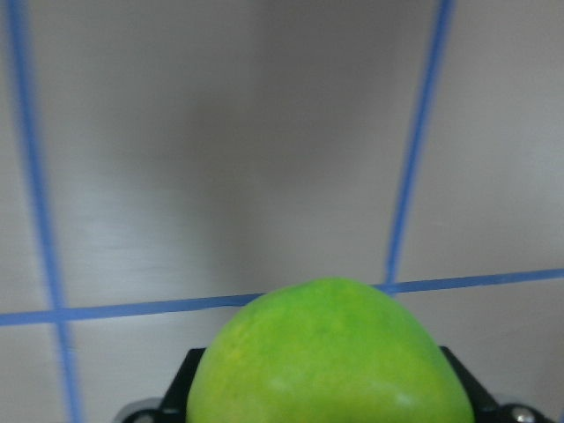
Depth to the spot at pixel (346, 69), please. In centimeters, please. 25.4
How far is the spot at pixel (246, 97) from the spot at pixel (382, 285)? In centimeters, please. 17.9
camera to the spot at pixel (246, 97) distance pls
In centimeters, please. 24.9
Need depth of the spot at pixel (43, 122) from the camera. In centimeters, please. 23.2
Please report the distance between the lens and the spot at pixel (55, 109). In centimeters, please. 23.1
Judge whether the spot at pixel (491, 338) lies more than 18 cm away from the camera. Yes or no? Yes
